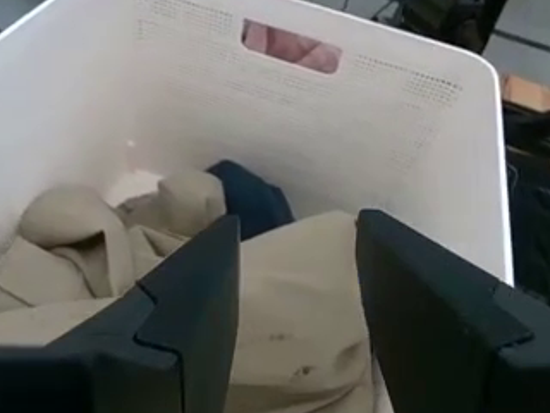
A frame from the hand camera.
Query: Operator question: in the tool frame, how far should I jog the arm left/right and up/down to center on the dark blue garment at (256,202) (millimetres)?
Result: Left by 7mm / down by 141mm.
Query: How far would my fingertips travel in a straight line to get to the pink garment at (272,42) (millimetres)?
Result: Roughly 349mm.
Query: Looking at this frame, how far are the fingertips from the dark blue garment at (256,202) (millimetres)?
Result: Roughly 342mm.
